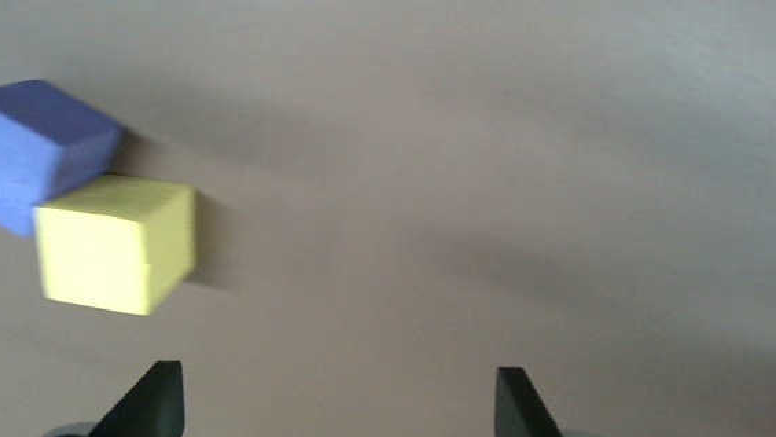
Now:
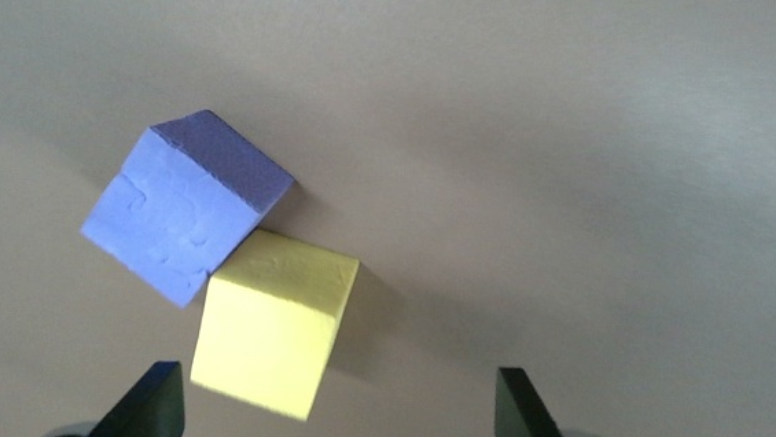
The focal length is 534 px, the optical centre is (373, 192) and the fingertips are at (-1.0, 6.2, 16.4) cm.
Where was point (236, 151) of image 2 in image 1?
[56, 107]
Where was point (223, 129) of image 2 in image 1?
[48, 92]
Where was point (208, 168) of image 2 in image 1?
[16, 119]
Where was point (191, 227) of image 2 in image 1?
[15, 169]
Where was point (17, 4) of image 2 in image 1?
out of view
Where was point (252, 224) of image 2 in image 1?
[63, 159]
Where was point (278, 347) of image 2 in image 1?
[105, 257]
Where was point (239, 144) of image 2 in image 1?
[63, 102]
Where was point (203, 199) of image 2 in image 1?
[18, 145]
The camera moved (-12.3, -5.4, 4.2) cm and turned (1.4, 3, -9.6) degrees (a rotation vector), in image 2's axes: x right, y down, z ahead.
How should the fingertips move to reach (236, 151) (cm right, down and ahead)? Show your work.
Same point in image 1: (56, 107)
Lens distortion: small
Without the rotation = (56, 107) rotated by (-1.4, -3, 9.6) degrees = (37, 62)
Disparity in x = 37 - 236 = -199 px
Pixels from centre = 37 - 373 = -336 px
Depth = (focal length * move right - pixels from centre * move ahead) / disparity = (534 * (-12.3) - (-336) * 4.2) / (-199) = (-6568.2 - (-1411.2)) / (-199) = -5157 / (-199) = 25.9 cm
Right of the camera = (x - centre x) * depth / focal length = (236 - 373) * 25.9 / 534 = -6.6 cm
Down from the camera = (y - centre y) * depth / focal length = (151 - 192) * 25.9 / 534 = -2.0 cm
Offset = (right, down, depth) - fingertips = (-6.6, -2.0, 25.9) - (-1.0, 6.2, 16.4) = (-5.6, -8.2, 9.5) cm
Between the fingers? no
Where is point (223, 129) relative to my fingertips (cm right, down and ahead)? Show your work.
Same point in image 1: (48, 92)
Lens distortion: small
Without the rotation = (48, 92) rotated by (-1.4, -3, 9.6) degrees = (32, 46)
Disparity in x = 32 - 223 = -191 px
Pixels from centre = 32 - 373 = -341 px
Depth = (focal length * move right - pixels from centre * move ahead) / disparity = (534 * (-12.3) - (-341) * 4.2) / (-191) = (-6568.2 - (-1432.2)) / (-191) = -5136 / (-191) = 26.9 cm
Right of the camera = (x - centre x) * depth / focal length = (223 - 373) * 26.9 / 534 = -7.6 cm
Down from the camera = (y - centre y) * depth / focal length = (129 - 192) * 26.9 / 534 = -3.2 cm
Offset = (right, down, depth) - fingertips = (-7.6, -3.2, 26.9) - (-1.0, 6.2, 16.4) = (-6.6, -9.4, 10.5) cm
Between the fingers? no
